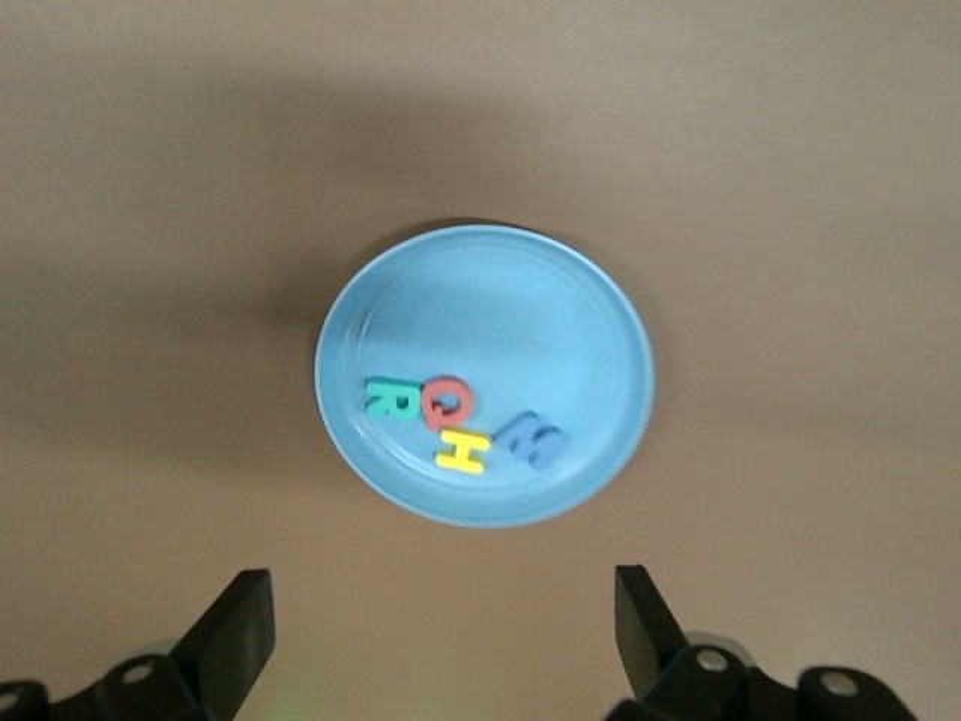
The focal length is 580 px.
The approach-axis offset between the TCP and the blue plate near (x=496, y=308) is 188 millimeters.
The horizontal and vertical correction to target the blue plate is 20 millimeters to the right and 70 millimeters up.
